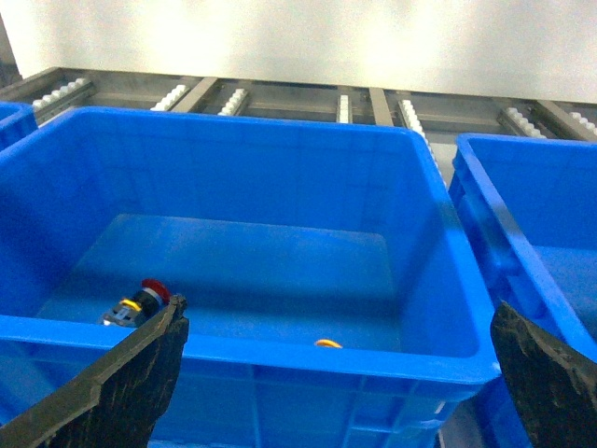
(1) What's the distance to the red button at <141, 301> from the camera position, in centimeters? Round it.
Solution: 40
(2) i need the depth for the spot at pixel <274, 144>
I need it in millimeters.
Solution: 458
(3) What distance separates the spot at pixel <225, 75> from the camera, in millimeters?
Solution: 1013
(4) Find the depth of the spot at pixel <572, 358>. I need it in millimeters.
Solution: 80
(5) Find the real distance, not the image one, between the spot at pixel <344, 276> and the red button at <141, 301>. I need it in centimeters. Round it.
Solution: 24
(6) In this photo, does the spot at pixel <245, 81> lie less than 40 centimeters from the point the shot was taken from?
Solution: No.
